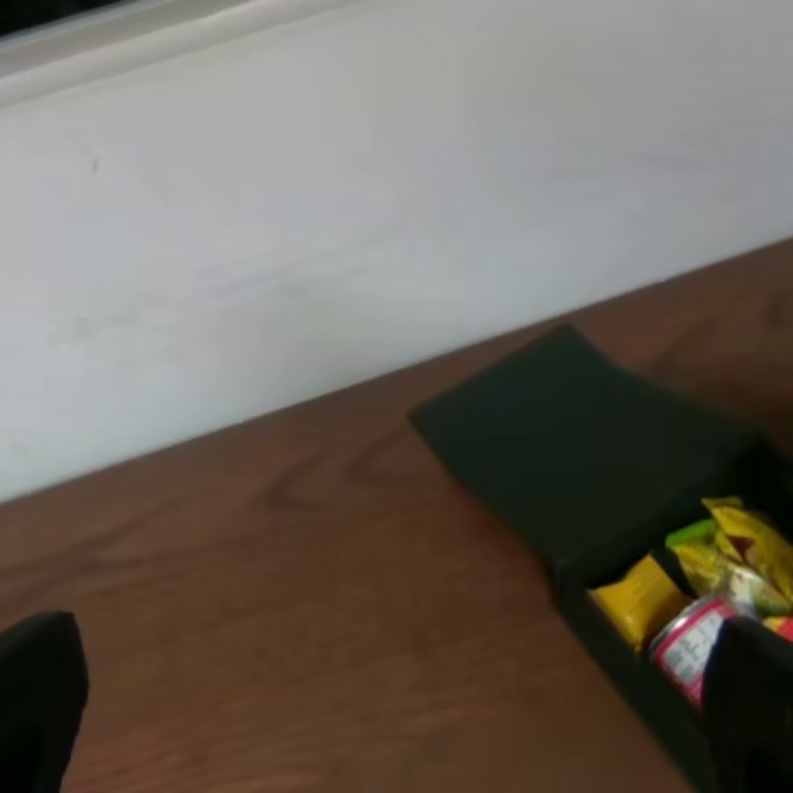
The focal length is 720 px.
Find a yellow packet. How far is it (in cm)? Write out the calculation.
Pixel: (639, 602)
Endpoints: (614, 622), (669, 577)
Size in pixels = sqrt((669 - 614)**2 + (622 - 577)**2) = 71 px
Real size ~ 5.6 cm
Distance from the camera = focal length * real size / size in pixels = 720 * 5.6 / 71 = 56.8 cm
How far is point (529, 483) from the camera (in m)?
0.60
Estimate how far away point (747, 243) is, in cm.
79.2
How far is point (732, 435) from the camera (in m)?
0.56
